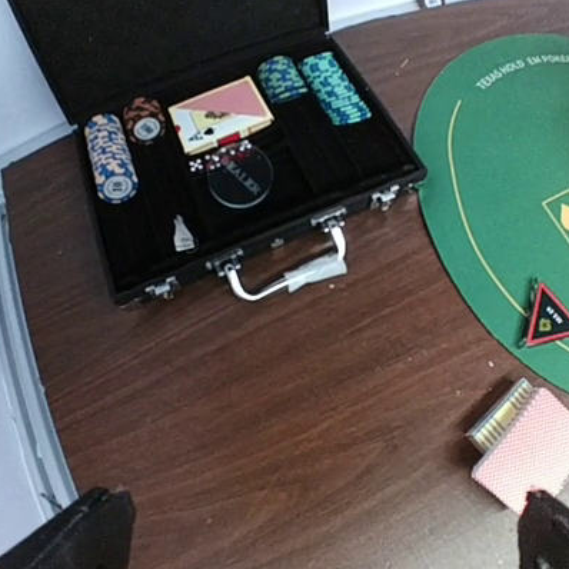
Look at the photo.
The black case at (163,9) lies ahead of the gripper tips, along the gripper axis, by 39.6 centimetres.
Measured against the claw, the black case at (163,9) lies left.
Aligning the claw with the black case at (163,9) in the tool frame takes 14.7 centimetres to the left and 15.4 centimetres up.
